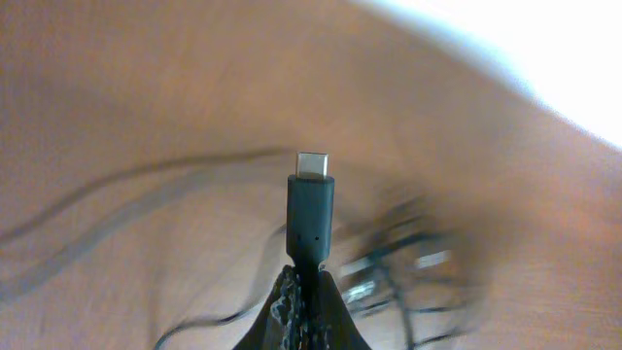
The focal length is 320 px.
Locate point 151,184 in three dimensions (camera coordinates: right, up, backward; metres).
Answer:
(-0.101, -0.005, -0.198)

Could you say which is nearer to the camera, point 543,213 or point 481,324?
point 481,324

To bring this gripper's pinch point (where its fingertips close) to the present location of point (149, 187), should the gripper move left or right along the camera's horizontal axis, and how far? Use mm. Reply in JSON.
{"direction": "left", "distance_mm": 101}

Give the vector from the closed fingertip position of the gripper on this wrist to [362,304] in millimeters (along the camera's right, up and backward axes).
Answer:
(45, -77, -174)

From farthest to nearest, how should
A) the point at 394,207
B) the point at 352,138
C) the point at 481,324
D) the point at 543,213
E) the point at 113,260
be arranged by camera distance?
the point at 543,213, the point at 481,324, the point at 394,207, the point at 352,138, the point at 113,260

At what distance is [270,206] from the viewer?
230 mm

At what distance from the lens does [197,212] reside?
0.211 m

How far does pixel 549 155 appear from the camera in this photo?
35.1 cm

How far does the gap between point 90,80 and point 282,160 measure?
0.126 m

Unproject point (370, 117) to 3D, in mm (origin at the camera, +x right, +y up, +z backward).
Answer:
(48, 48, -256)

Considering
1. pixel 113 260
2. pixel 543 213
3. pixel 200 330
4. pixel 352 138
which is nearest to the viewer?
pixel 113 260

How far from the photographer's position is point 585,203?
387mm

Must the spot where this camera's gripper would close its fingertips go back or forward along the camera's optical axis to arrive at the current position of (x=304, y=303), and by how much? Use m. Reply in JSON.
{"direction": "back", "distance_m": 0.020}

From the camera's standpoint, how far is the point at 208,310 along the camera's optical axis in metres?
0.219

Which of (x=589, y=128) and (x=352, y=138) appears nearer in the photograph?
(x=352, y=138)

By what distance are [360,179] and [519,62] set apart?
0.218 meters

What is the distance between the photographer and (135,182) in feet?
0.639

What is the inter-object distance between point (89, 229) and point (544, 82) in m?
0.434

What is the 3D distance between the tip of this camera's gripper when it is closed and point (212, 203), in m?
0.137

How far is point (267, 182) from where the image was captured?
0.228 meters

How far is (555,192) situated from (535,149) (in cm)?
6.6

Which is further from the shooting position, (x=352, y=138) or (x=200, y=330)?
(x=352, y=138)

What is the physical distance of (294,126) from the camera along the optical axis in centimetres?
23.2

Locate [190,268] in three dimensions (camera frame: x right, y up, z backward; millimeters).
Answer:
(-82, -63, -212)

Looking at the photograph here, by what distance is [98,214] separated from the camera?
7.43 inches

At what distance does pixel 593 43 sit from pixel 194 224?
1.258ft

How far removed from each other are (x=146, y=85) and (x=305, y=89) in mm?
105
